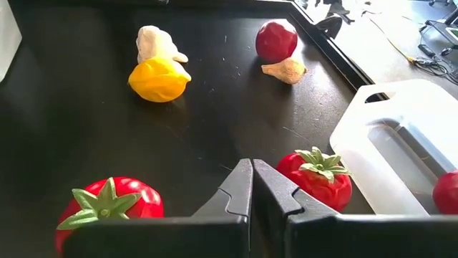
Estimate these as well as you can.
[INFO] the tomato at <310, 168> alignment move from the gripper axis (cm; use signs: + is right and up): (+5.5, -4.4)
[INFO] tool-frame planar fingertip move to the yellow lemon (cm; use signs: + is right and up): (-9.4, +1.7)
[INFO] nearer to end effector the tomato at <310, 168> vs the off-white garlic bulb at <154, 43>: tomato
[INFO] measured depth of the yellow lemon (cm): 26.3
